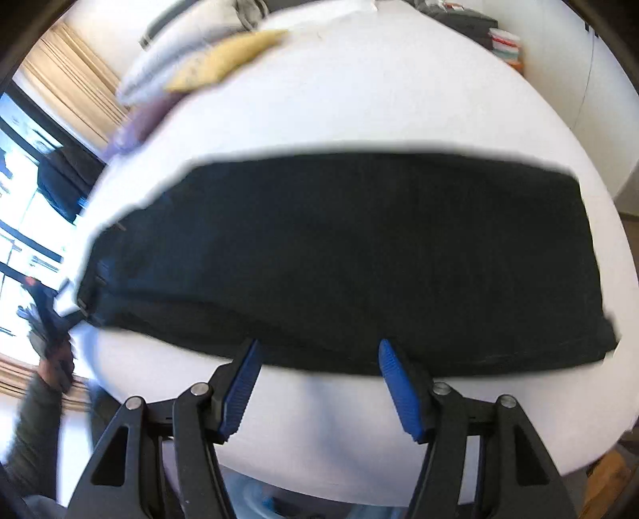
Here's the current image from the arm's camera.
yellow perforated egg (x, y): Not in view
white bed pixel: (380, 100)
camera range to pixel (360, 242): 0.18 meters
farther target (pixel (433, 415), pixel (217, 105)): Pixel (217, 105)
